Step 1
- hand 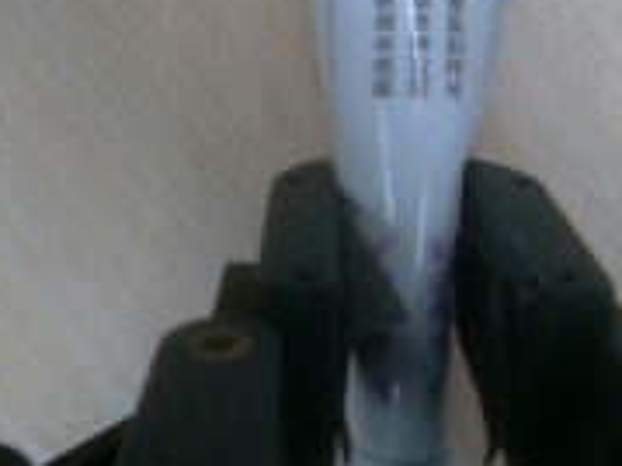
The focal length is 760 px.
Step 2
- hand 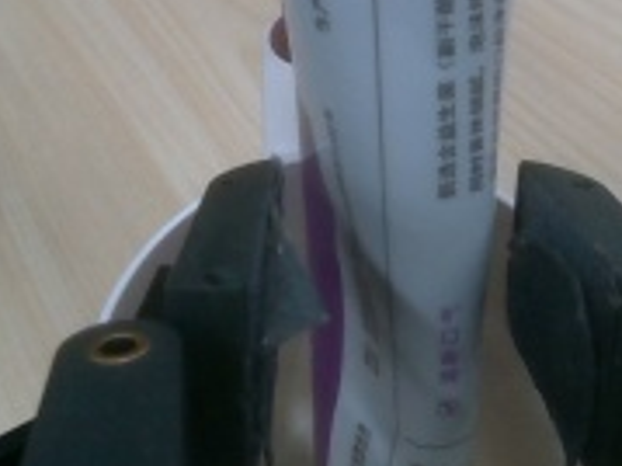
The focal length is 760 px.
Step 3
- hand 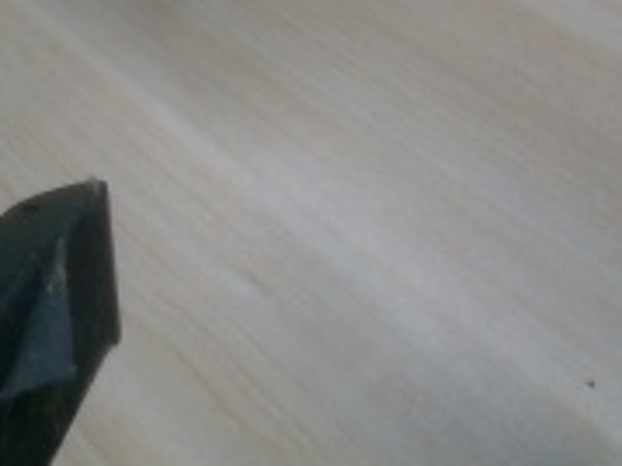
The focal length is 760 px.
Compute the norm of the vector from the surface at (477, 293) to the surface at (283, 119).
roughly 2.4 in

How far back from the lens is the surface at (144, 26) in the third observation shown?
It's about 7.8 in away.

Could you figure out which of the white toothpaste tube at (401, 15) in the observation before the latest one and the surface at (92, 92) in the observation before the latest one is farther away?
I think the surface at (92, 92) in the observation before the latest one.

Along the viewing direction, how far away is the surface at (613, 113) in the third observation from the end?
Its depth is about 4.6 in.

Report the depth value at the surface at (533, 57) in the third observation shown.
6.9 in.

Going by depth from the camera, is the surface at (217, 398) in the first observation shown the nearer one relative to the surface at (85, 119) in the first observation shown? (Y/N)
Y

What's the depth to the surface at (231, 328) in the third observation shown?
Approximately 6.1 in.

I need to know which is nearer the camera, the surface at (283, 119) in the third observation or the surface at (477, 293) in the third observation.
the surface at (477, 293) in the third observation

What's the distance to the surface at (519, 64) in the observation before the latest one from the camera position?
10.8 in or so.

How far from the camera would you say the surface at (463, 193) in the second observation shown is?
That's 3.1 in.

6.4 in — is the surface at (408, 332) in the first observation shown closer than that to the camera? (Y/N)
Y

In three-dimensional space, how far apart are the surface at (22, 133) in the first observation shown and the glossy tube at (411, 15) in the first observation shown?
Looks like 3.1 in.

